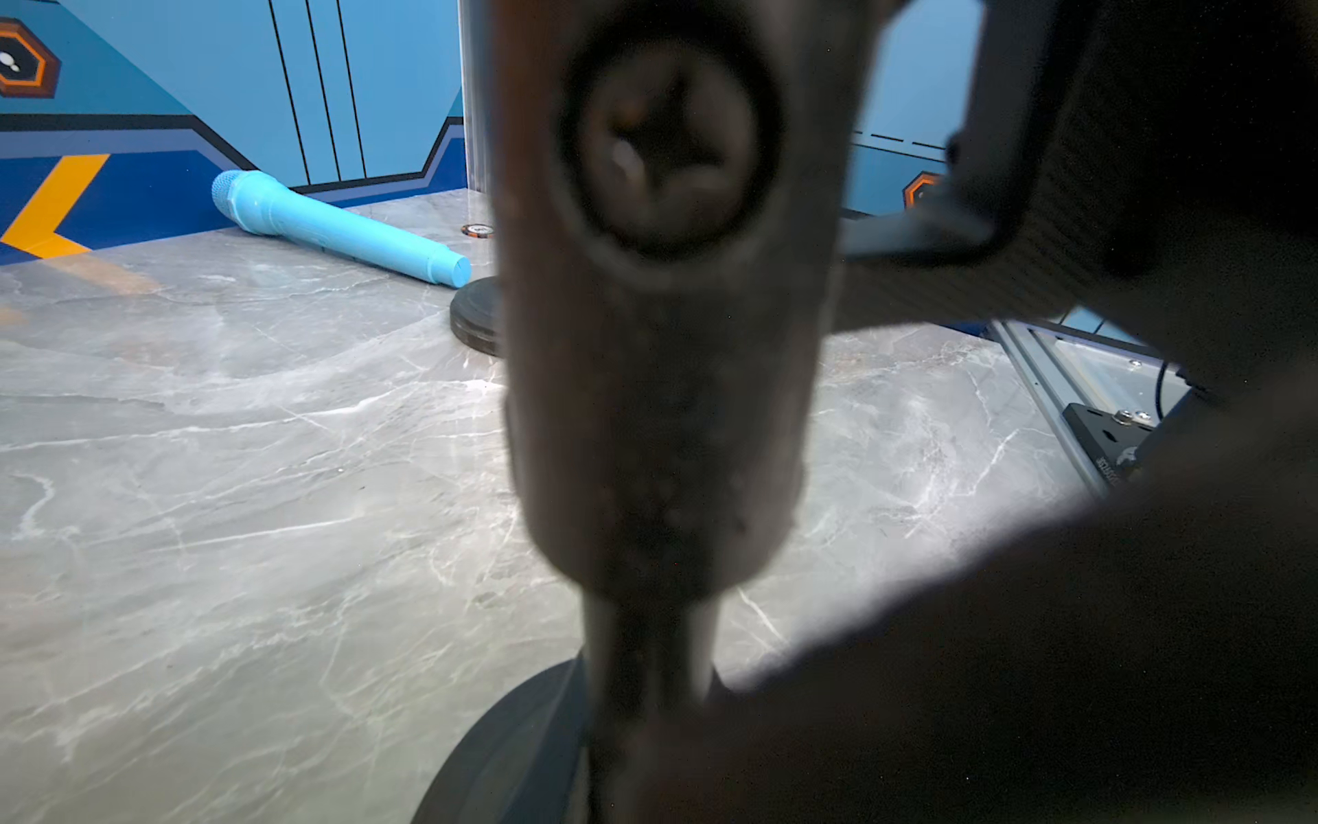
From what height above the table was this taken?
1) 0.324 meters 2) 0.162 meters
2
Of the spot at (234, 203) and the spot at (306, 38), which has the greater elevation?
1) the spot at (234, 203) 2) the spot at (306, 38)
2
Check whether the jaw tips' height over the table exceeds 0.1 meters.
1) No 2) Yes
1
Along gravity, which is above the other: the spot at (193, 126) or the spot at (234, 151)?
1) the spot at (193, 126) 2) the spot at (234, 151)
1
